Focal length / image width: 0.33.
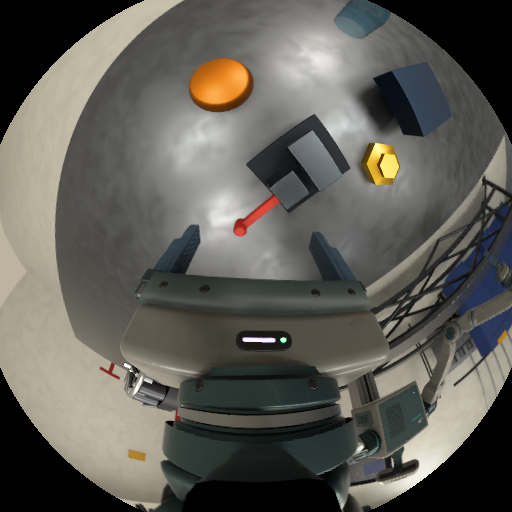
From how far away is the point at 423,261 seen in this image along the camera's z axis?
5.158 feet

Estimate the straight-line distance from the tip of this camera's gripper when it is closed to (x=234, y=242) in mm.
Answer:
205

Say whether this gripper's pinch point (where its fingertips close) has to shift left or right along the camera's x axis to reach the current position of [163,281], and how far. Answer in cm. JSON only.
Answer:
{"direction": "left", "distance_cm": 4.4}

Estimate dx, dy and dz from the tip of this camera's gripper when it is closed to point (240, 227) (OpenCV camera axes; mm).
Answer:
(-19, -16, 44)

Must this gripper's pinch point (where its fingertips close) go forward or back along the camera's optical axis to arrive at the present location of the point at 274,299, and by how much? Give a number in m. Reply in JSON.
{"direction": "back", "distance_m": 0.094}

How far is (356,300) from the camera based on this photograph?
6.9 centimetres

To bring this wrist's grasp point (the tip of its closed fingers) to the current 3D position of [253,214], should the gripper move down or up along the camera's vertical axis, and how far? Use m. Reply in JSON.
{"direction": "up", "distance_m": 0.032}

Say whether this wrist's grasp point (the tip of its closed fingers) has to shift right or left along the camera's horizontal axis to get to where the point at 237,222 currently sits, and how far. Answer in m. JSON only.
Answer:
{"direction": "left", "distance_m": 0.024}

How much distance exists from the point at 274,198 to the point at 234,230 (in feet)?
0.210

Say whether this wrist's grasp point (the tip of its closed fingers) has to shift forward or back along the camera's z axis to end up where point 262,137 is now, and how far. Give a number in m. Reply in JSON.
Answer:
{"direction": "forward", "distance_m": 0.077}

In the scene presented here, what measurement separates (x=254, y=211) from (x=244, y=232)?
1.16 inches

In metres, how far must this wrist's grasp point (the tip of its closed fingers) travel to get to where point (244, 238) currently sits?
0.196

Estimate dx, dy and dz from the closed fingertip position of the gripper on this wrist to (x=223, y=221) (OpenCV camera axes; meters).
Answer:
(-0.066, -0.051, 0.170)

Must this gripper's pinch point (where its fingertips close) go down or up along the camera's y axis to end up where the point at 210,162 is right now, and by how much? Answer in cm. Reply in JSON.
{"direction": "up", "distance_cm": 14.9}

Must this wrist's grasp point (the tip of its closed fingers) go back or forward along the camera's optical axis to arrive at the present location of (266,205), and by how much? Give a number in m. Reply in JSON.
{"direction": "forward", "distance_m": 0.036}

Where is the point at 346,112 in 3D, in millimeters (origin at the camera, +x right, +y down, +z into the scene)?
(168, -267, 199)

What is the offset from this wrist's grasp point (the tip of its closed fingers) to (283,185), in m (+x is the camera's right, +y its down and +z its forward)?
(0.032, -0.062, 0.017)

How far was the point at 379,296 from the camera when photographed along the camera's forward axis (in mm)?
1913

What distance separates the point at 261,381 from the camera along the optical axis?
34 millimetres
